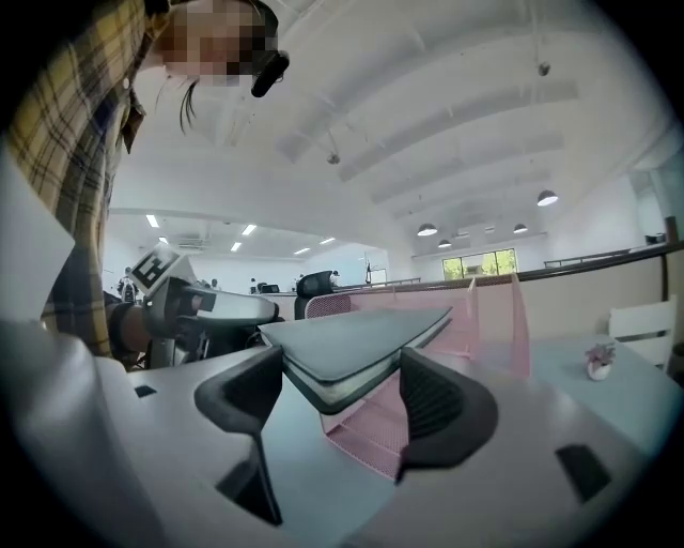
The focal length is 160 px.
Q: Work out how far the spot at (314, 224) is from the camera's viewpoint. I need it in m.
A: 3.544 meters
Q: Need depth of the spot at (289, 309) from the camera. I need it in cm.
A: 143.3 centimeters
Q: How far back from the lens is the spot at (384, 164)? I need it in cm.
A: 304.3 centimeters
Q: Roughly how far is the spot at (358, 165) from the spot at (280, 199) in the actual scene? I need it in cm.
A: 177.1 centimeters
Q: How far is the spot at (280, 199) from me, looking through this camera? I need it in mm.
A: 2891 millimeters
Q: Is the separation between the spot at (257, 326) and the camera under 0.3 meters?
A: Yes
